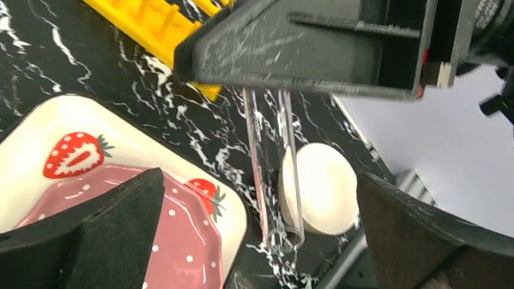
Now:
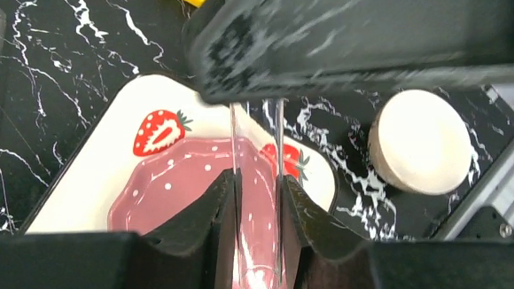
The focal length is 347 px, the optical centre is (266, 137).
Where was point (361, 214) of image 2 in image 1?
[266, 251]
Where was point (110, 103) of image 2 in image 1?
[23, 118]
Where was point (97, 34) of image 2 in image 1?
[15, 43]
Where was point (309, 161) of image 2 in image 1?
[225, 198]
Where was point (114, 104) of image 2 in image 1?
[28, 120]
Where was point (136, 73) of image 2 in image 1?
[56, 90]
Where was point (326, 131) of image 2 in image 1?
[241, 172]
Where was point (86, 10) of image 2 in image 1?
[6, 16]
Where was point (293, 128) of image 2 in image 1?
[212, 165]
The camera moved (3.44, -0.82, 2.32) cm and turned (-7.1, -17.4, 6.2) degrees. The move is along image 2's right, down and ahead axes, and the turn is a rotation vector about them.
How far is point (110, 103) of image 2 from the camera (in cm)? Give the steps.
Same point in image 1: (23, 118)
Lens distortion: small
Without the rotation = (23, 118) rotated by (7.1, 17.4, -6.2) degrees = (152, 98)
Shift in x = 152 − 110 = 42 px
Pixels from centre = 152 − 266 = -114 px
Depth = (focal length × move right − pixels from centre × move ahead) ÷ shift = (347 × 3.44 − (-114) × 2.32) ÷ 42 = (1193.68 − (-264.48)) ÷ 42 = 1458.16 ÷ 42 = 34.7 cm
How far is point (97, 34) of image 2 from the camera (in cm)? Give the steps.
Same point in image 1: (15, 43)
Lens distortion: small
Without the rotation = (15, 43) rotated by (7.1, 17.4, -6.2) degrees = (135, 33)
Shift in x = 135 − 97 = 38 px
Pixels from centre = 135 − 266 = -131 px
Depth = (focal length × move right − pixels from centre × move ahead) ÷ shift = (347 × 3.44 − (-131) × 2.32) ÷ 38 = (1193.68 − (-303.92)) ÷ 38 = 1497.6 ÷ 38 = 39.4 cm
